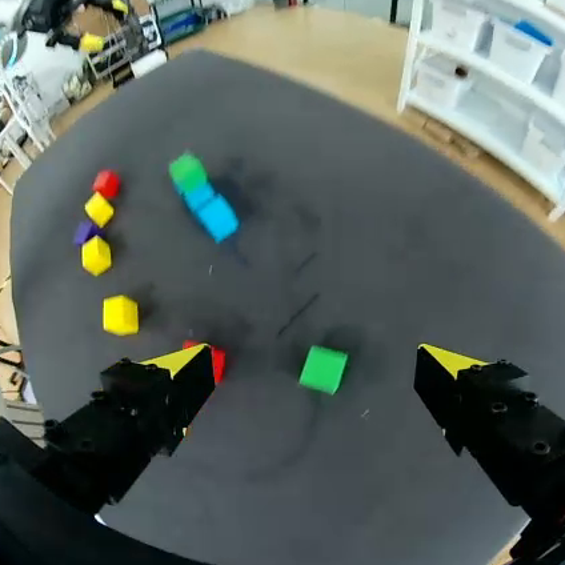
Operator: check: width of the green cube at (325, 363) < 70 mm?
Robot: Yes
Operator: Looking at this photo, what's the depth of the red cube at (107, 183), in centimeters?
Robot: 32.1 cm
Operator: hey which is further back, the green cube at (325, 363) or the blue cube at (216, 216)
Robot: The blue cube
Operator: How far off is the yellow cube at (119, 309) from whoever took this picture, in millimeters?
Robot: 229 mm
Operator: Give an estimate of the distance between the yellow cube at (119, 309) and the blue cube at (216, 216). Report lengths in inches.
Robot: 5.8 in
